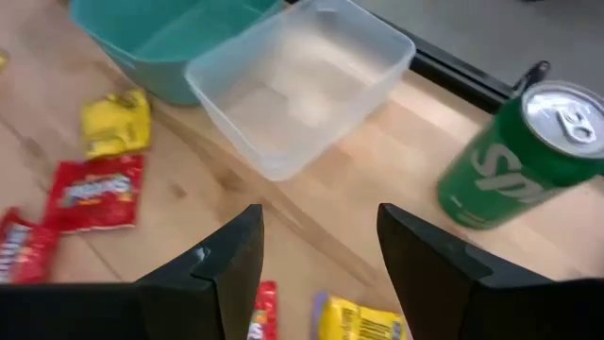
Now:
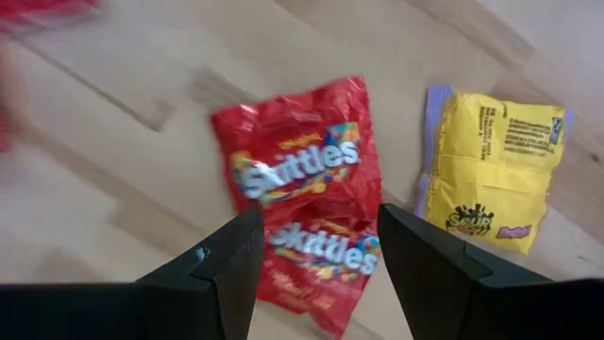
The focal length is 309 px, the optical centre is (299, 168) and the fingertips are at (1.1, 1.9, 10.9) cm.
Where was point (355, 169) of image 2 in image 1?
out of view
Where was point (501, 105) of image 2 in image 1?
[357, 308]
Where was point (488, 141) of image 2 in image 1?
[348, 332]
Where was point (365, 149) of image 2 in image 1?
[268, 330]
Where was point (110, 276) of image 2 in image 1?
out of view
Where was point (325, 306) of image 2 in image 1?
out of view
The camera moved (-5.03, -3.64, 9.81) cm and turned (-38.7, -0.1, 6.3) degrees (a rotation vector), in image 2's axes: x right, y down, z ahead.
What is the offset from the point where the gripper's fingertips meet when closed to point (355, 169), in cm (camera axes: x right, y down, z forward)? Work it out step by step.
Match in image 1: out of view, so can't triangulate
Depth ≈ 15.0 cm
Right of the camera = (x - centre x) · depth / focal length = (355 - 299) · 15.0 / 309 = 2.7 cm
Down from the camera = (y - centre y) · depth / focal length = (169 - 168) · 15.0 / 309 = 0.0 cm
Offset = (right, down, depth) - fingertips = (2.7, 0.0, 15.0) - (1.1, 1.9, 10.9) = (1.6, -1.9, 4.1) cm
Between the fingers? no
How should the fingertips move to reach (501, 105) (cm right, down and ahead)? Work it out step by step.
Match in image 1: (357, 308)
Lens distortion: small
Corrected for the turn = (357, 308) rotated by (38.7, 0.1, -6.3) degrees = (357, 83)
Shift in x = 357 - 501 = -144 px
Pixels from centre = 357 - 299 = 58 px
Depth = (focal length · move right - pixels from centre · move ahead) / shift = (309 · (-5.03) - 58 · 9.81) / (-144) = (-1554.27 - 568.98) / (-144) = -2123.25 / (-144) = 14.7 cm
Right of the camera = (x - centre x) · depth / focal length = (501 - 299) · 14.7 / 309 = 9.6 cm
Down from the camera = (y - centre y) · depth / focal length = (105 - 168) · 14.7 / 309 = -3.0 cm
Offset = (right, down, depth) - fingertips = (9.6, -3.0, 14.7) - (1.1, 1.9, 10.9) = (8.5, -4.9, 3.8) cm
Between the fingers? no
